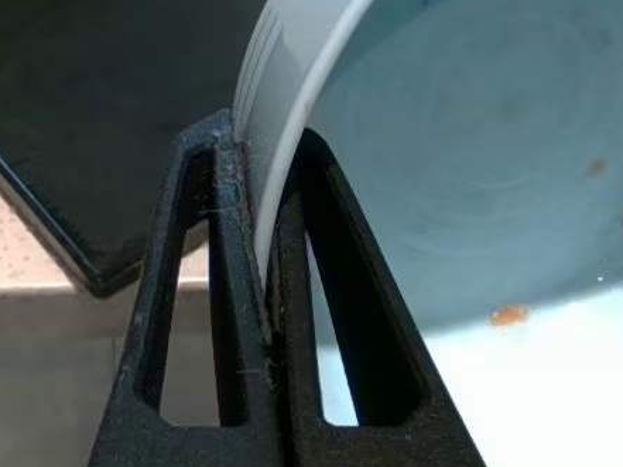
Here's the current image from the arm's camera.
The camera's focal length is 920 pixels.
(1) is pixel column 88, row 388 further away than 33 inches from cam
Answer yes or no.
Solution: yes
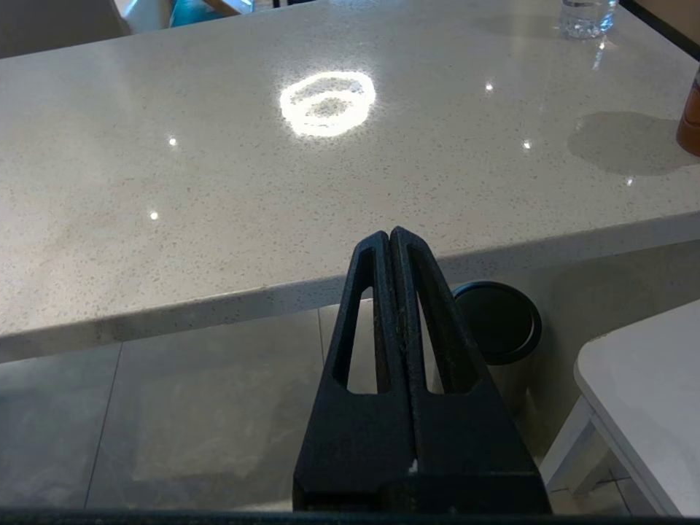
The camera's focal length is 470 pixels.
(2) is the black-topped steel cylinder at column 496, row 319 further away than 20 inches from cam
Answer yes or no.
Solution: yes
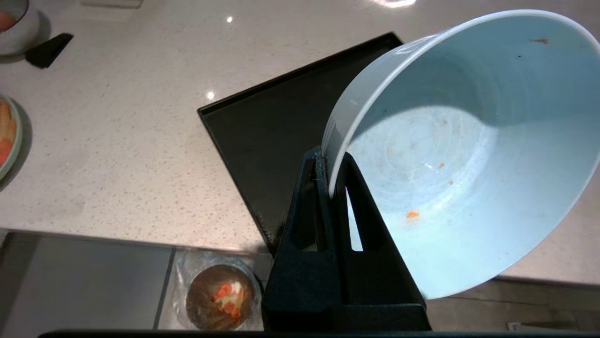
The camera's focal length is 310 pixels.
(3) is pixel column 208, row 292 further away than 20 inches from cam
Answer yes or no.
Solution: yes
